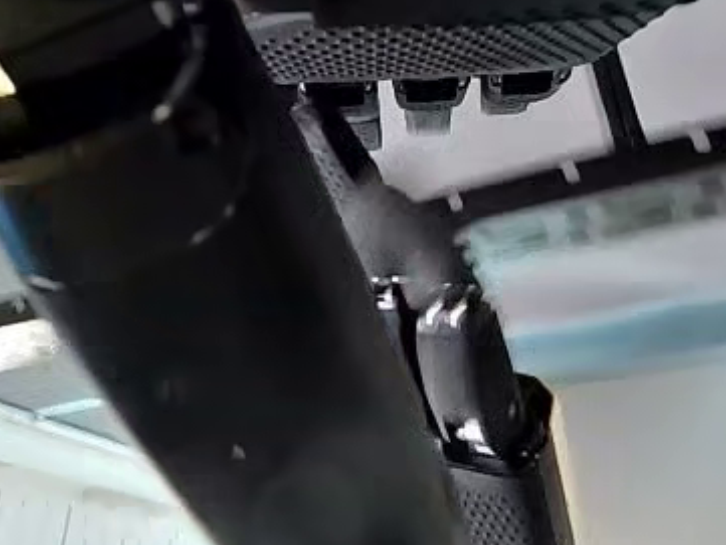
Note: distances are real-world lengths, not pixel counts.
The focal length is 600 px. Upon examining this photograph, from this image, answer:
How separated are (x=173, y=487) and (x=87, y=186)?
3.2 centimetres

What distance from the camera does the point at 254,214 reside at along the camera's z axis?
0.05m

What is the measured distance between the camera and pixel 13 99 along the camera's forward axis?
49mm

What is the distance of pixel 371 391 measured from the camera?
0.06m

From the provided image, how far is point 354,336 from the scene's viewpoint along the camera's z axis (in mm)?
60

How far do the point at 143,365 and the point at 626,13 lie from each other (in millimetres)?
56

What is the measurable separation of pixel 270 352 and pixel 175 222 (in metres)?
0.01

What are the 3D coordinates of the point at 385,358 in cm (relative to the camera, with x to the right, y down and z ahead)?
(0.2, 0.9, 6.4)

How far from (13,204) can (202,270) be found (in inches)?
0.58

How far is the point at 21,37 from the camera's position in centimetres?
4.7

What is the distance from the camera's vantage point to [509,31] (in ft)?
0.24

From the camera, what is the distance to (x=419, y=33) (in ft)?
0.25

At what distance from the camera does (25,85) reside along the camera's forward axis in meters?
0.05

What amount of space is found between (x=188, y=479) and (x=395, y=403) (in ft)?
0.07

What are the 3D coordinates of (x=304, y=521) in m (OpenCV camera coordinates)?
(-0.006, 0.027, 0.064)

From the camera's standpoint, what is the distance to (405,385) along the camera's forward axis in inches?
2.66

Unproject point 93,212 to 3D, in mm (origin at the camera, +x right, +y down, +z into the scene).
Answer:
(-21, -5, 48)
